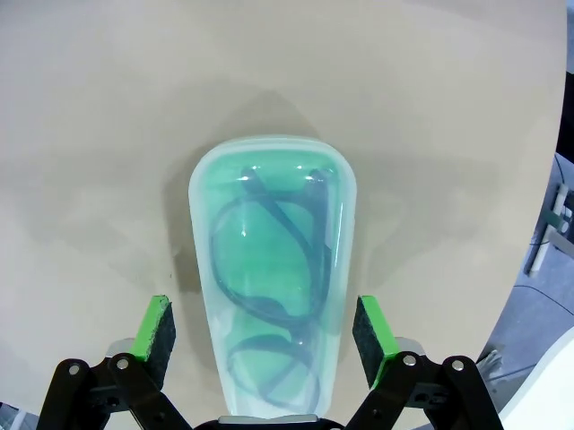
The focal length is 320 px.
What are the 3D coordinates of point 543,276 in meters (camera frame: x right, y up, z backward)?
(1.438, -0.308, -1.391)

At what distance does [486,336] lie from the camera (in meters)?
0.198

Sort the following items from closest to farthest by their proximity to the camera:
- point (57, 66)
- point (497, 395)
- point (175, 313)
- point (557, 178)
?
point (57, 66)
point (175, 313)
point (497, 395)
point (557, 178)

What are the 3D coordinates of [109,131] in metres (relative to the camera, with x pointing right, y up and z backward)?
(-0.076, 0.038, -0.120)

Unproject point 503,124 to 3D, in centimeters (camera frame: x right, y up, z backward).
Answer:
(10.8, 4.9, -13.2)

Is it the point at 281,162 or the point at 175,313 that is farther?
the point at 175,313

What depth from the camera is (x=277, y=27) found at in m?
0.109

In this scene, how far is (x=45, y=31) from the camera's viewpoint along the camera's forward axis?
0.096 meters

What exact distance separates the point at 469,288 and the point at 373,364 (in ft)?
0.349

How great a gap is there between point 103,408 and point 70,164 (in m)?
0.105

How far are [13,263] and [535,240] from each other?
180.1 cm

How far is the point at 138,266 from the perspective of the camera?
0.488 ft

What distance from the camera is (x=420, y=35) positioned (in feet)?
0.371

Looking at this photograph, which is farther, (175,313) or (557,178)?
(557,178)

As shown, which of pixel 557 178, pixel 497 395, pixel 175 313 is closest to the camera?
pixel 175 313

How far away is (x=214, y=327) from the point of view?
0.145 m

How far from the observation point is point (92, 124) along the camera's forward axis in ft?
0.386

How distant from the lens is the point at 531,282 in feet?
4.585

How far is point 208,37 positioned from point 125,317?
14.9cm

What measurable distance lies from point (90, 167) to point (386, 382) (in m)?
0.143

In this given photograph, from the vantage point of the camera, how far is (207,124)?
0.124m

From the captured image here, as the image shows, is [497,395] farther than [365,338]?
Yes

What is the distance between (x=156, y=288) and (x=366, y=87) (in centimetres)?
13.8
